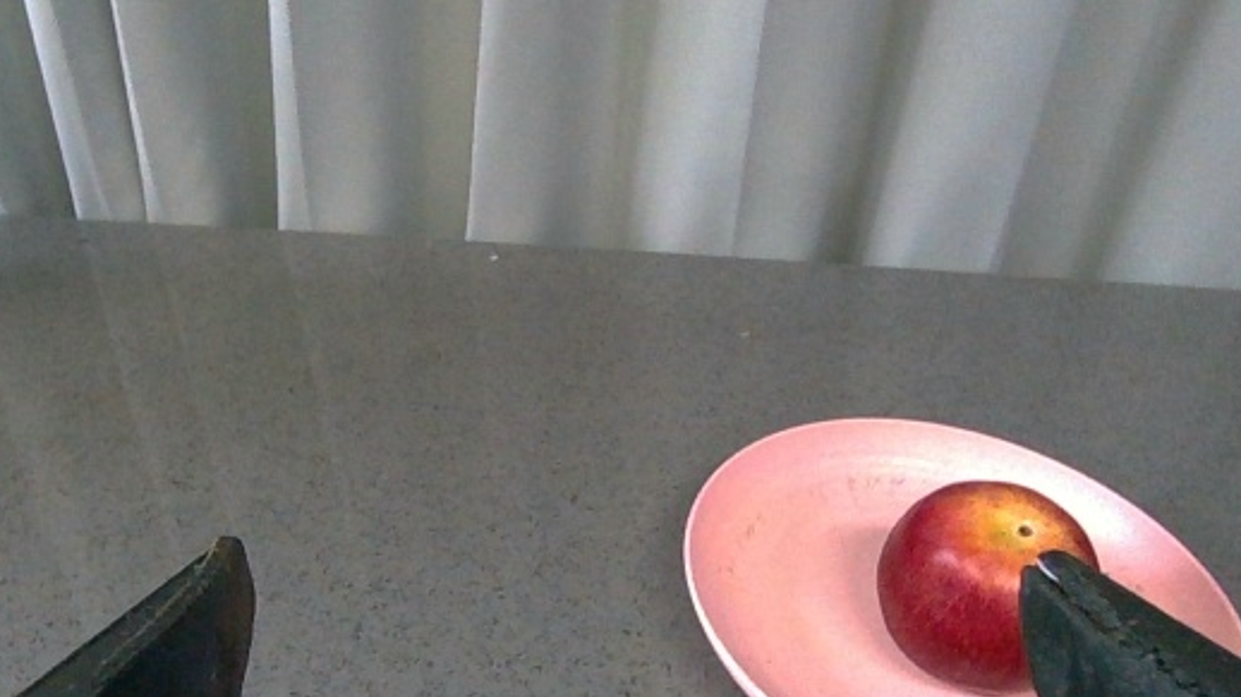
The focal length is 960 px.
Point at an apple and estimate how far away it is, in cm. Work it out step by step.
Position in the image: (959, 549)
Edge pixels: (924, 669), (1027, 488)
Span in pixels = sqrt((1027 - 924)^2 + (669 - 488)^2) = 208 px
True span: about 8.1 cm
Distance = focal length * true span / span in pixels = 960 * 8.1 / 208 = 37.4 cm
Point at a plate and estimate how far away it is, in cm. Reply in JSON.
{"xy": [794, 518], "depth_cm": 46.6}
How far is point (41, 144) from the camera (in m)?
0.770
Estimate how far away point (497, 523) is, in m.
0.468
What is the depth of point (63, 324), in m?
0.636
